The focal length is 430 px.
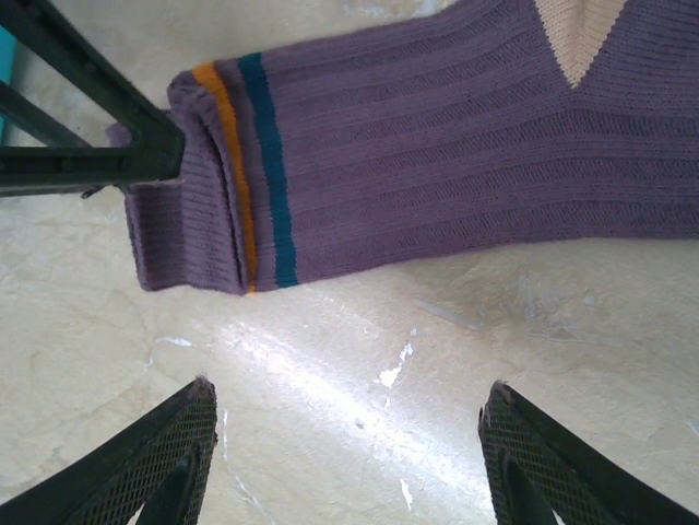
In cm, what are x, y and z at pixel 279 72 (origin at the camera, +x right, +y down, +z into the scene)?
(-2.7, -7.5, 17.3)

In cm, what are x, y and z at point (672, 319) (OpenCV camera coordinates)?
(10.3, 1.9, 13.5)

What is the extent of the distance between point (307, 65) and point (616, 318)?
145 millimetres

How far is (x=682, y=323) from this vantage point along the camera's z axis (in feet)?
0.440

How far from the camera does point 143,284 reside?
17.9 cm

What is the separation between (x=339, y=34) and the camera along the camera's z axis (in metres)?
0.167

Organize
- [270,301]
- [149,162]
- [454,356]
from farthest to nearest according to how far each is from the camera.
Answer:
[270,301]
[454,356]
[149,162]

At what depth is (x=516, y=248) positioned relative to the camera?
0.489 feet

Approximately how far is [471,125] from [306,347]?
4.15 inches

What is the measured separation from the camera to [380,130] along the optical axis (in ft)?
0.534

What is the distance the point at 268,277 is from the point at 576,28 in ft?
0.461

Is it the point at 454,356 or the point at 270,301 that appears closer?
the point at 454,356

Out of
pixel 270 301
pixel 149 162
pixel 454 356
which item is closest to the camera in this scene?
pixel 149 162

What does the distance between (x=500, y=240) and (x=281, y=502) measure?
140mm

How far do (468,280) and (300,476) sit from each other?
0.347 ft

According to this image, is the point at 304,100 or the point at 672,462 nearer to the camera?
the point at 672,462

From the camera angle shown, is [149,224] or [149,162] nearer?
[149,162]

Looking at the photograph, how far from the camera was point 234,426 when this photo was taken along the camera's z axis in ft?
0.614

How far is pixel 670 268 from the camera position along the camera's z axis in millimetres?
135

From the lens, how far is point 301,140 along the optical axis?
17.2cm

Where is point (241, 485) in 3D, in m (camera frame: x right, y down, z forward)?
(-0.046, 0.098, 0.187)

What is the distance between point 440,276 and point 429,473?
0.243 feet

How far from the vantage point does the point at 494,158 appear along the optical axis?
0.493ft
